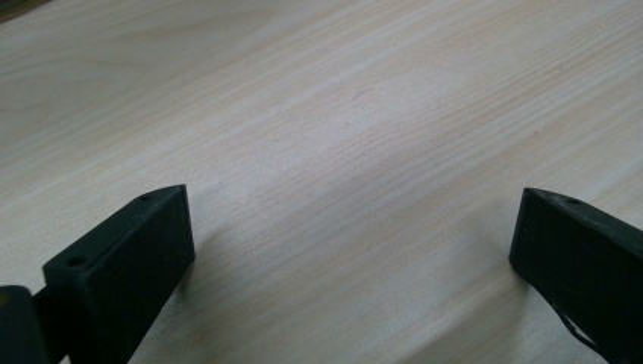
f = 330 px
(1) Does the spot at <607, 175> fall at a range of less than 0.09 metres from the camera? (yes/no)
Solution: no
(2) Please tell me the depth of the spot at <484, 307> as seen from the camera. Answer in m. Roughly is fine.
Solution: About 0.09 metres from the camera.
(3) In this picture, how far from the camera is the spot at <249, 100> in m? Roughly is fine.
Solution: It's roughly 0.12 metres from the lens.
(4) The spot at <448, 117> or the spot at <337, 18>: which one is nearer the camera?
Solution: The spot at <448, 117> is in front.
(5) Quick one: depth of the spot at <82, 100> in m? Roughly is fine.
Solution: It's roughly 0.13 metres from the lens.
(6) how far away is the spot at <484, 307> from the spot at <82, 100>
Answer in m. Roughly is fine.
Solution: Roughly 0.16 metres.
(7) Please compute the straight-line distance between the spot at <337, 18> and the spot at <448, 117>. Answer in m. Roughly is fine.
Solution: Approximately 0.07 metres.
